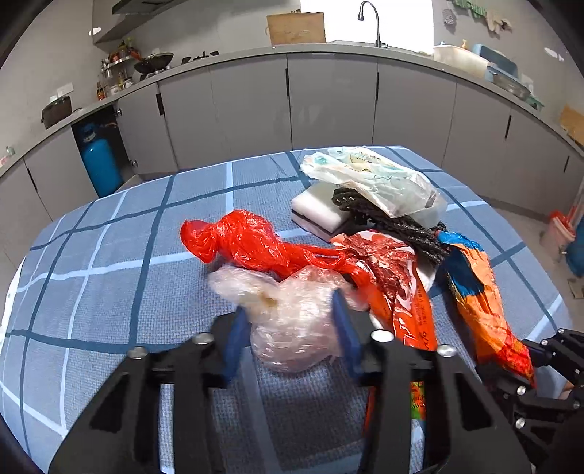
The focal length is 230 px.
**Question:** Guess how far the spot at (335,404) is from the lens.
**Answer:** 11.4 centimeters

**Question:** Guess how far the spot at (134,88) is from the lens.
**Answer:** 96.3 centimeters

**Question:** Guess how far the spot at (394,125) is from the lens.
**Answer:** 93.0 centimeters

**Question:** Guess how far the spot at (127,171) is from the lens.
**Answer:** 145.7 centimeters

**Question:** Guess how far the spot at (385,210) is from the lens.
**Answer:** 16.0 centimeters

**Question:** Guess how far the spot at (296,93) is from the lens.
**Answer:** 93.1 centimeters

